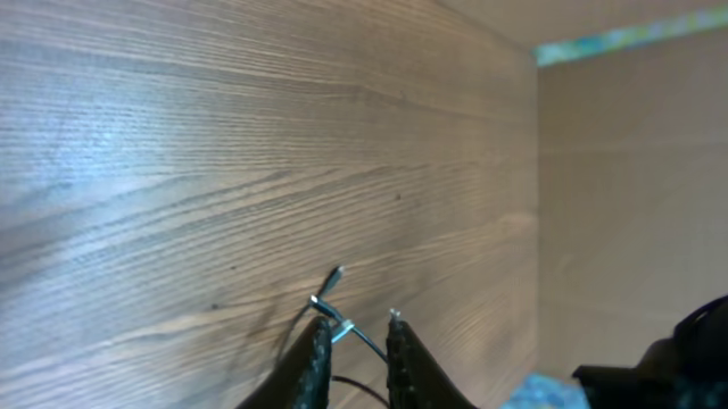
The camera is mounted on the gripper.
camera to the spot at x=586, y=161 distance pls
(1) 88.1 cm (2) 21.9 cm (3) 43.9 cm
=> 1
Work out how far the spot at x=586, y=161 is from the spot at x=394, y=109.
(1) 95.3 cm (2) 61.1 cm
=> 2
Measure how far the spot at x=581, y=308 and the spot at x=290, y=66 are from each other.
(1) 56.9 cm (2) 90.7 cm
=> 2
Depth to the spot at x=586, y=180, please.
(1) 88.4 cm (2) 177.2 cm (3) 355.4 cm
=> 1
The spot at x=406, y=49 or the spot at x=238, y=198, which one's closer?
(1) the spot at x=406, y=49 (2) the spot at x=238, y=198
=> 2
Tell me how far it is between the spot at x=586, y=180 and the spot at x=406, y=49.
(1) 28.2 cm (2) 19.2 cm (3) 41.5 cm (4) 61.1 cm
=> 4
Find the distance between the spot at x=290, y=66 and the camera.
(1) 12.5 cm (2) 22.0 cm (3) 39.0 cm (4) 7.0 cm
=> 3
